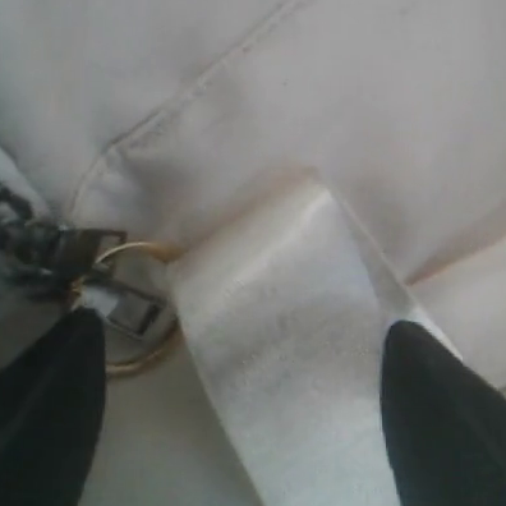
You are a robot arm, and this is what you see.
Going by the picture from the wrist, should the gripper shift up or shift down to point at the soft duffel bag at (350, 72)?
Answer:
Up
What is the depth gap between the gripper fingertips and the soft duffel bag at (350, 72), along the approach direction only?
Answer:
34 millimeters
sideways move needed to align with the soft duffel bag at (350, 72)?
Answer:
Right by 23 millimeters
